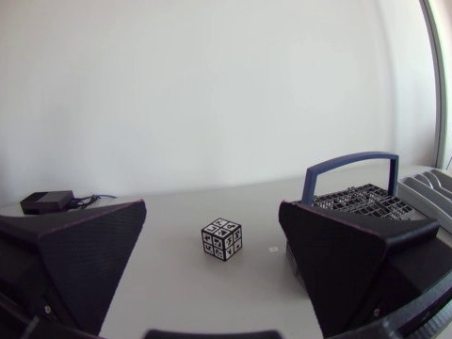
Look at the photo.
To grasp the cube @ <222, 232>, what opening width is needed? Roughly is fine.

0.08 meters

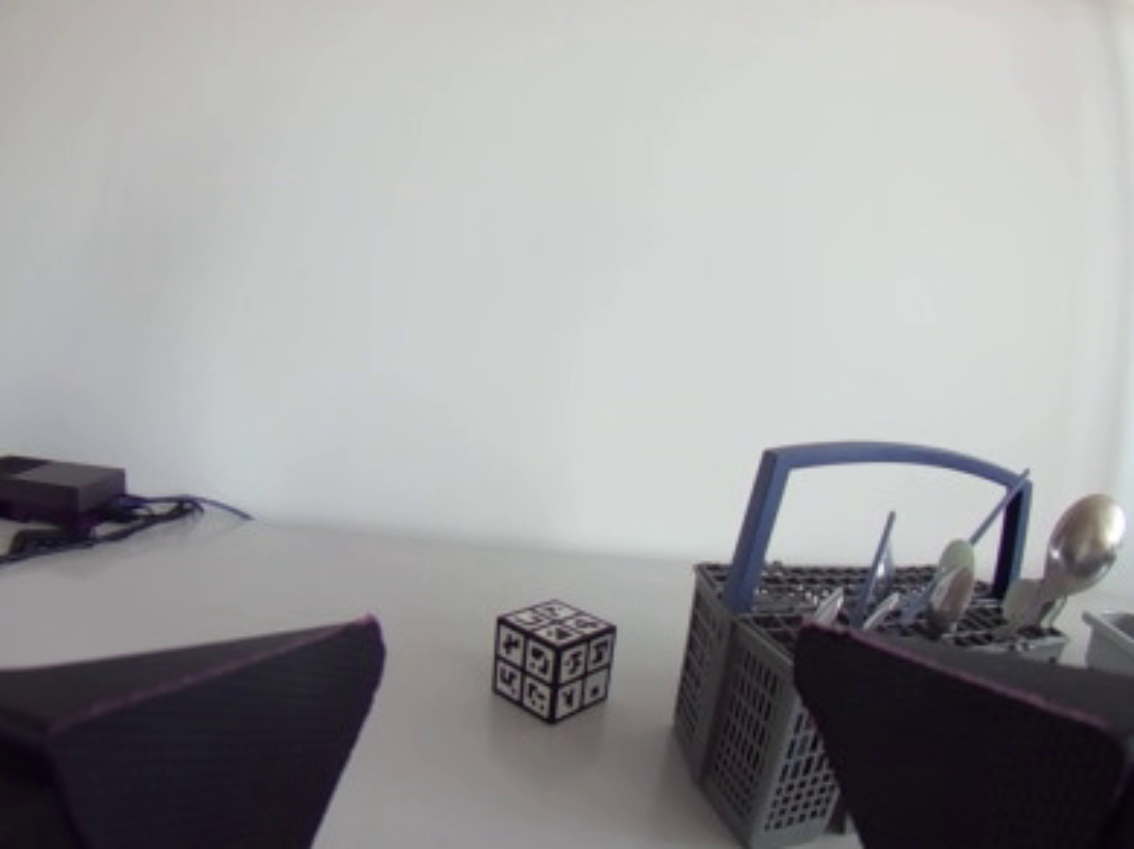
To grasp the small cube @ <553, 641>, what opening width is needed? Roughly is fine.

0.08 meters

